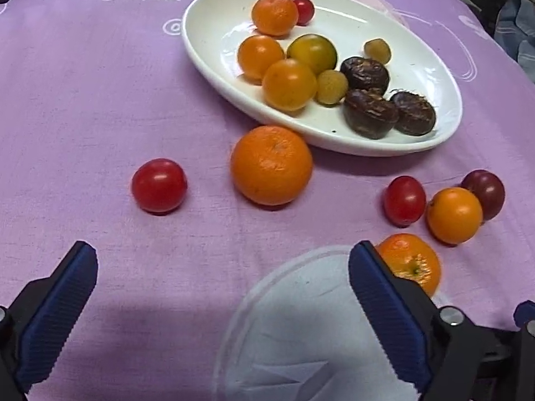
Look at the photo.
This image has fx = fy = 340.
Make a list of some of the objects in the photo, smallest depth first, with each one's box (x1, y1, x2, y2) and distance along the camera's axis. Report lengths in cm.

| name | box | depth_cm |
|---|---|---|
| orange cherry tomato | [376, 233, 441, 297] | 14.8 |
| red cherry tomato | [131, 158, 188, 214] | 17.2 |
| orange cherry tomato | [426, 187, 483, 245] | 17.2 |
| red cherry tomato | [383, 176, 426, 227] | 18.4 |
| red cherry tomato | [460, 169, 505, 221] | 18.4 |
| orange cherry tomato | [261, 59, 317, 112] | 21.8 |
| dark brown mushroom | [342, 89, 399, 139] | 21.9 |
| dark brown mushroom | [390, 91, 436, 136] | 22.7 |
| orange cherry tomato | [237, 35, 285, 81] | 24.0 |
| dark brown mushroom | [340, 56, 390, 96] | 24.9 |

